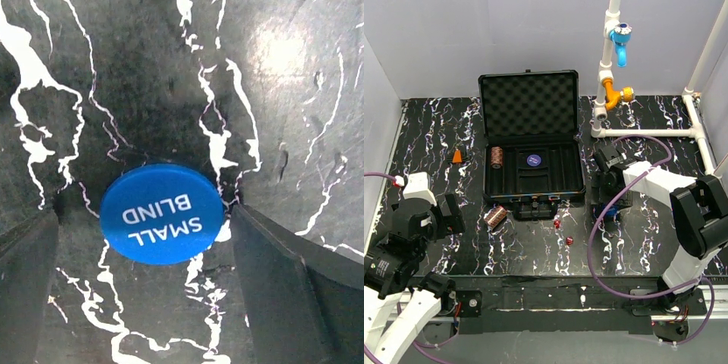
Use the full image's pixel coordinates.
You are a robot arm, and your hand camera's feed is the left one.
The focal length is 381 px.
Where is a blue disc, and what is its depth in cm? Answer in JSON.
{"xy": [162, 213], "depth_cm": 14.4}
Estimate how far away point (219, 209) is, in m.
0.14
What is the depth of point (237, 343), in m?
0.20
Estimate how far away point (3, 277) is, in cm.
9.1
